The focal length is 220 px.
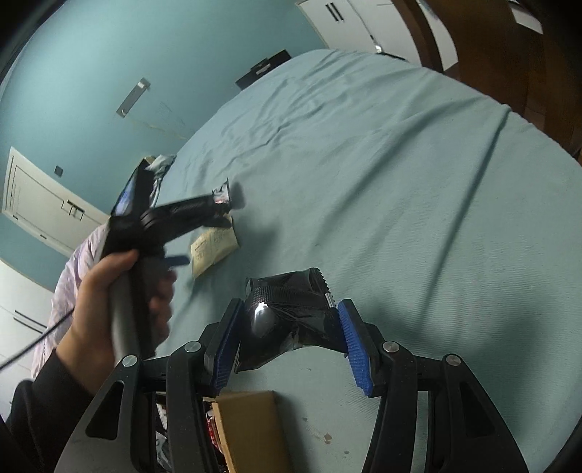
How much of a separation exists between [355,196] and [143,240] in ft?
0.712

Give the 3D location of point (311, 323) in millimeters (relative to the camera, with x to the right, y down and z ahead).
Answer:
(10, 35, 100)

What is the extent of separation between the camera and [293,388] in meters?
0.180

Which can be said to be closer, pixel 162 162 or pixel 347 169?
pixel 347 169

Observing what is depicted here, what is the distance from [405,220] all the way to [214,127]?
0.678 metres

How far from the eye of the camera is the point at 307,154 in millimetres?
299

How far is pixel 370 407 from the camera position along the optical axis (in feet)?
0.450

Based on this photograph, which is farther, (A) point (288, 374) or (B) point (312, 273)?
(A) point (288, 374)

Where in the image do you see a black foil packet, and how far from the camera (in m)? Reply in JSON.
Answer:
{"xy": [287, 312], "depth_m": 0.102}

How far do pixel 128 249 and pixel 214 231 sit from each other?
0.169m

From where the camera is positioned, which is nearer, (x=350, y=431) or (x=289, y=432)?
(x=350, y=431)

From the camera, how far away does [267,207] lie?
0.977 ft

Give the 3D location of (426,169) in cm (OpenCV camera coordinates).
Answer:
(13.8, -8.0, 18.9)

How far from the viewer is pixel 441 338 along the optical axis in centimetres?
13.1

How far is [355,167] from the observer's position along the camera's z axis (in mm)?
238

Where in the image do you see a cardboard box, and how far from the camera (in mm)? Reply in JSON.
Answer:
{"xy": [251, 429], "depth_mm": 140}

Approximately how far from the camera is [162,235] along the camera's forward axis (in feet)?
0.642

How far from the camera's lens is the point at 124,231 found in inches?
6.18
